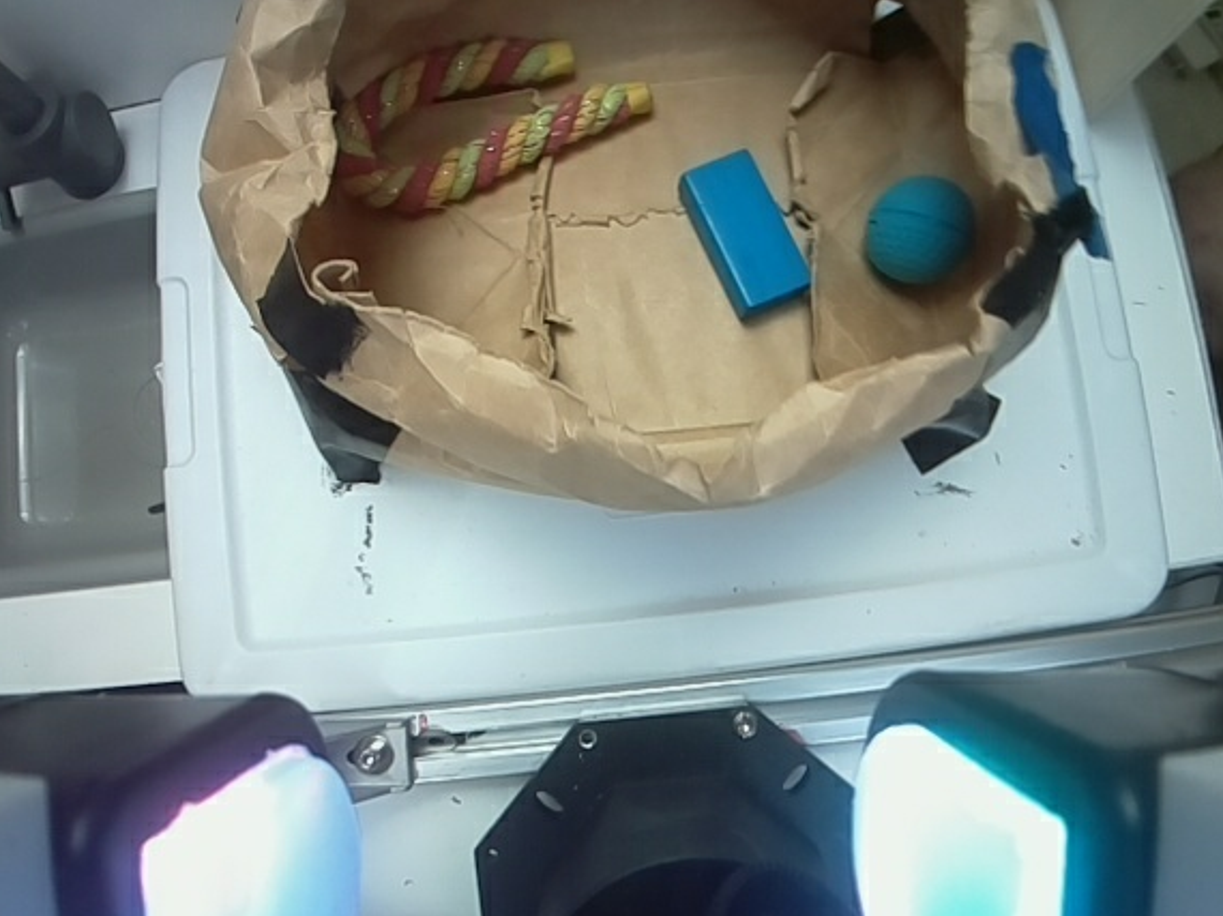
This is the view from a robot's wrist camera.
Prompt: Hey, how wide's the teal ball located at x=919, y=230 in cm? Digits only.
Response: 3.8

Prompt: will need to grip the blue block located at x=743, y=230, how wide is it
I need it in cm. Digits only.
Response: 3.3

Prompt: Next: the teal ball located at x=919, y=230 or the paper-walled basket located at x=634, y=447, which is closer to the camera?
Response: paper-walled basket

